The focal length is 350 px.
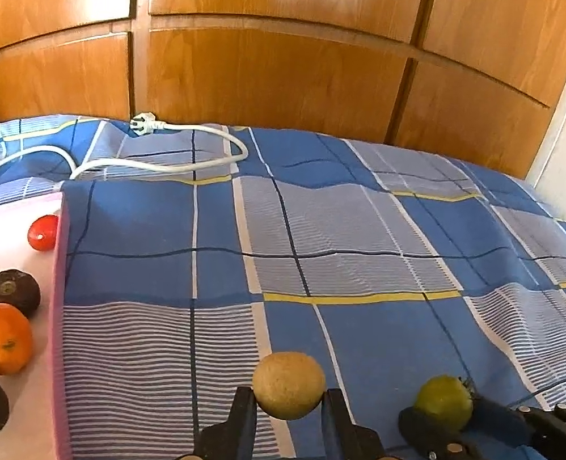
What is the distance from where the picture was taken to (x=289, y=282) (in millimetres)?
237

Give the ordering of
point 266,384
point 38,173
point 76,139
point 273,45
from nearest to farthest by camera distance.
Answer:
1. point 266,384
2. point 38,173
3. point 76,139
4. point 273,45

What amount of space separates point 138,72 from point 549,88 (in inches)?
28.56

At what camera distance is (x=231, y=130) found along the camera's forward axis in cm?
44.2

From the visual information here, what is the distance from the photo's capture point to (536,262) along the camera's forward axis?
0.332 meters

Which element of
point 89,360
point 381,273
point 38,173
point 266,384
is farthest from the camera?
point 38,173

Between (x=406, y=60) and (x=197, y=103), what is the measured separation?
310 millimetres

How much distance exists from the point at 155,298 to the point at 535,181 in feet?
2.570

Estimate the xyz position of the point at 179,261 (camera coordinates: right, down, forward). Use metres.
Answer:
(-0.073, 0.020, 0.239)

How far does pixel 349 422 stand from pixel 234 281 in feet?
0.510

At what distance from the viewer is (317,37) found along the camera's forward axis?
428 mm

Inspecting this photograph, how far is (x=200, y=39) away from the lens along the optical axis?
1.307ft

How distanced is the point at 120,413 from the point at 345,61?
1.593ft

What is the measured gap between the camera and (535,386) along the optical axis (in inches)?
6.95

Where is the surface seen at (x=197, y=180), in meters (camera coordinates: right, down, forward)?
(-0.080, -0.049, 0.323)

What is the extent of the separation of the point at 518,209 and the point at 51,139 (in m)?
0.659

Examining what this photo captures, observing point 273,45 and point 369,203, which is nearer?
point 369,203

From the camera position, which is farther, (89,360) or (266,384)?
(89,360)

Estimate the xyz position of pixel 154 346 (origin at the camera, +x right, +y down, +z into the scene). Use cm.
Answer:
(-7.2, 6.2, 17.7)

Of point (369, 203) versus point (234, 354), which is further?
point (369, 203)

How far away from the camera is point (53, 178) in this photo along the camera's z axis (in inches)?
11.84

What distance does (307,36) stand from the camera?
16.69 inches

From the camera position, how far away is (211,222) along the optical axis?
280 millimetres
